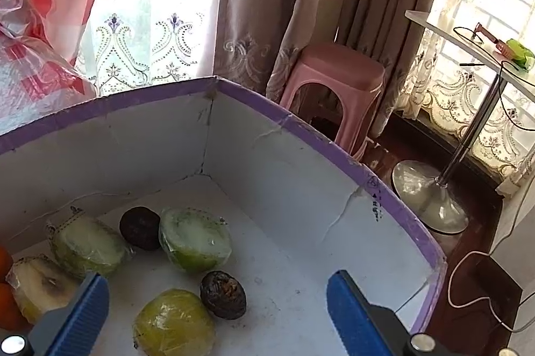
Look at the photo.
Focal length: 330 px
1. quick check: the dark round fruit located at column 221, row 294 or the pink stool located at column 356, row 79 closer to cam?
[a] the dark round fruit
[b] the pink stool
a
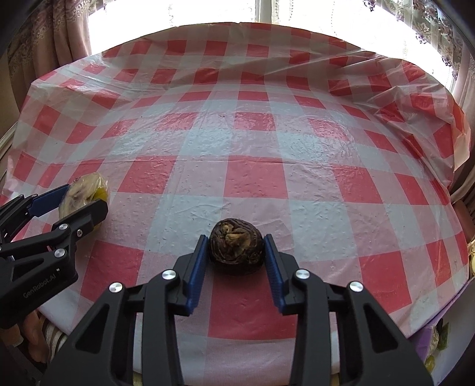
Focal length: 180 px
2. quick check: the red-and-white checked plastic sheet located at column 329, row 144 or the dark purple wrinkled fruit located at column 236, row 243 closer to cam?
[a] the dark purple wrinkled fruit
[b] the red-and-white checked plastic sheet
a
